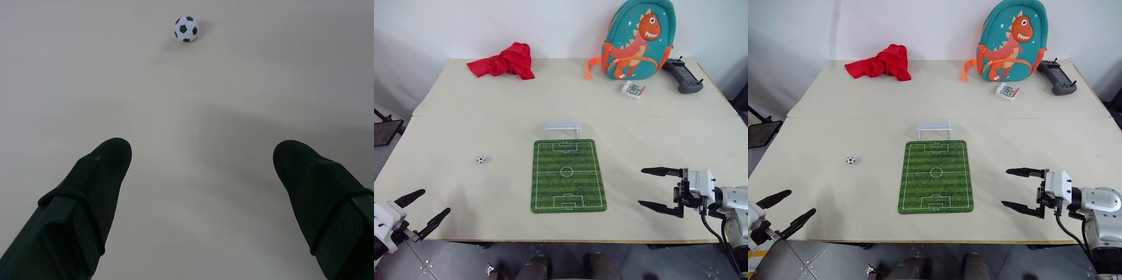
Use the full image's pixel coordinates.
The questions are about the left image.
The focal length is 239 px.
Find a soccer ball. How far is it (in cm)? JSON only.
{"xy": [187, 29], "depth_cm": 21.5}
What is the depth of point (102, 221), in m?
0.072
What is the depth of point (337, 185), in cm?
6.7
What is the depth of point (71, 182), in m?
0.067
